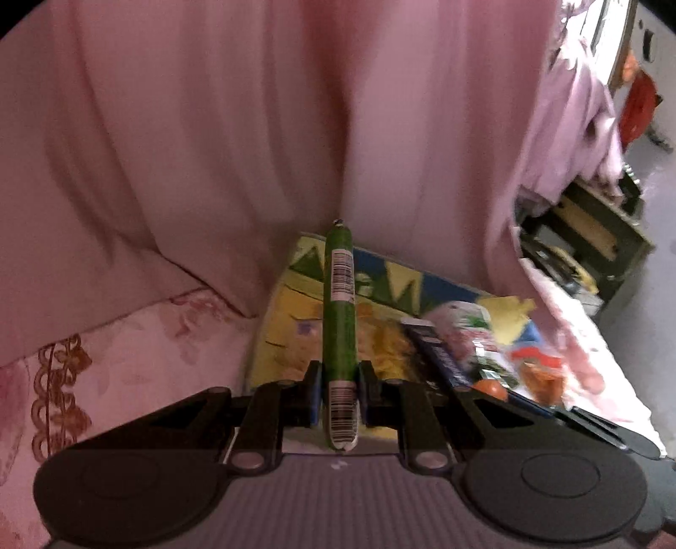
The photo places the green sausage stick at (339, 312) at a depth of 15.5 centimeters.
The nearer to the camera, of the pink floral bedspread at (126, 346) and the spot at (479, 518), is the spot at (479, 518).
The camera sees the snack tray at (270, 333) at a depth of 29.2 centimeters.
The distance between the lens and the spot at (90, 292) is 22.4 centimeters.
